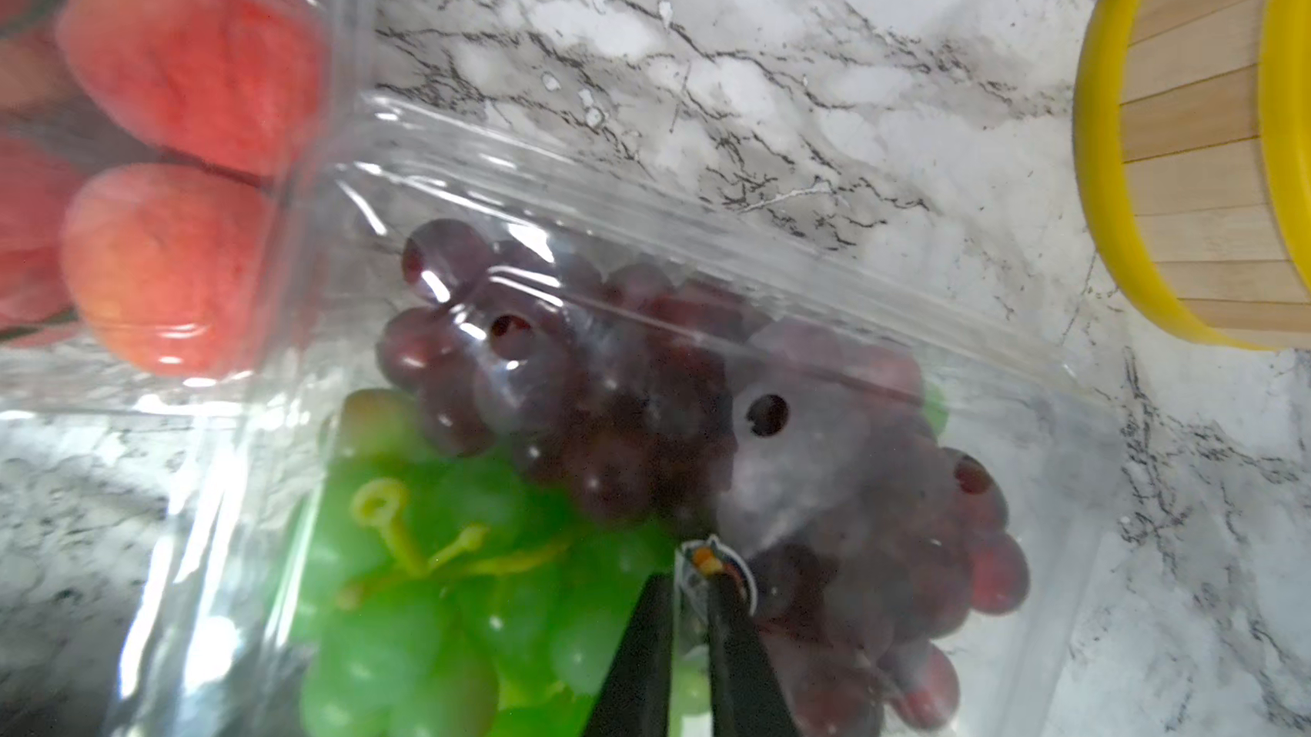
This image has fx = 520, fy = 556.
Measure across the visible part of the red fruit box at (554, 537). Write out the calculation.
True size ≈ 30.1 cm
Edge pixels: (215, 430), (1050, 694)
Size in pixels = √((1050 − 215)² + (694 − 430)²) = 876 px
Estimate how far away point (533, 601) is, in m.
0.096
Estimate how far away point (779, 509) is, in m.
0.101
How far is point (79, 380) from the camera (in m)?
0.126
